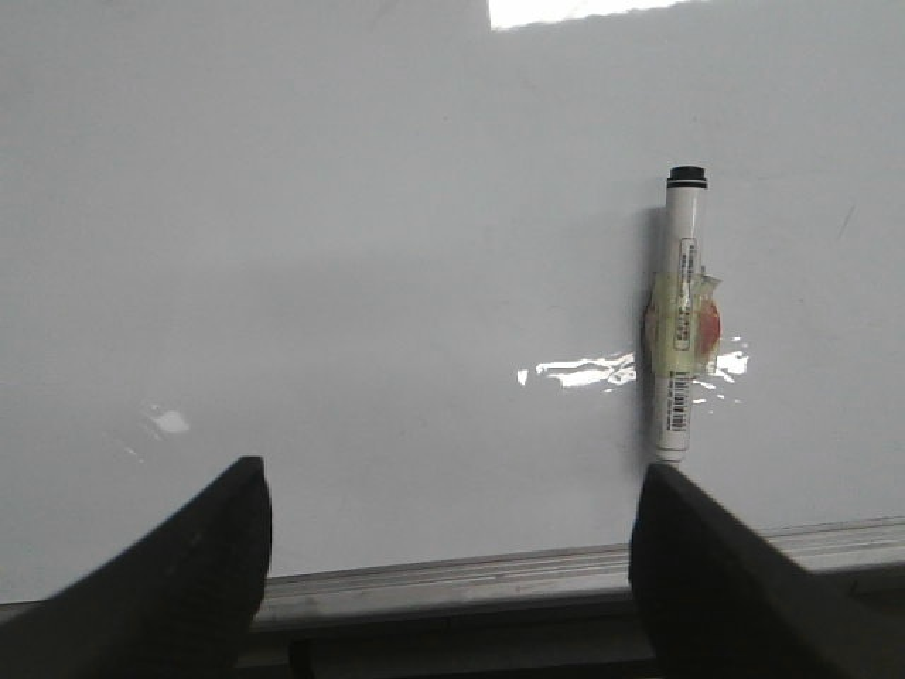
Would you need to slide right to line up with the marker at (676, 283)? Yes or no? yes
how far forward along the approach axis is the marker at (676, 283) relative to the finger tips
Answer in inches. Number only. 6.5
